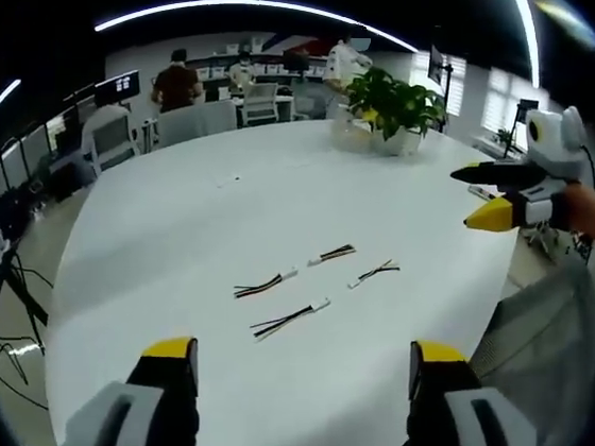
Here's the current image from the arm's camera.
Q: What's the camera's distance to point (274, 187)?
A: ~20.4 in
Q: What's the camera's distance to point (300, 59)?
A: ~154.1 in
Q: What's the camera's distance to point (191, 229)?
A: ~15.2 in
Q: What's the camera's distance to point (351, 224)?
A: ~16.0 in
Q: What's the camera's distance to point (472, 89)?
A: ~123.1 in
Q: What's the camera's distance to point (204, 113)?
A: ~43.5 in
